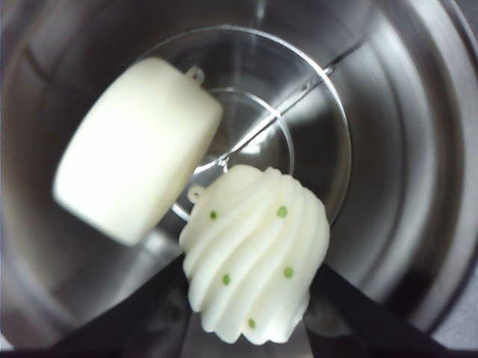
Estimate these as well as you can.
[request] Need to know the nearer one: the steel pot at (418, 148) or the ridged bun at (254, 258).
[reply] ridged bun
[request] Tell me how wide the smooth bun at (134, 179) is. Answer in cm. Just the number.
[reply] 3.6
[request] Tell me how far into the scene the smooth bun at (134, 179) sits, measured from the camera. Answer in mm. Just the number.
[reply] 103
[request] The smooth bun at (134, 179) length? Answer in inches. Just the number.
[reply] 2.3
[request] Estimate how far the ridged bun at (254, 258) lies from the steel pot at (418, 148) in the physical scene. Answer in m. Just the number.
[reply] 0.072
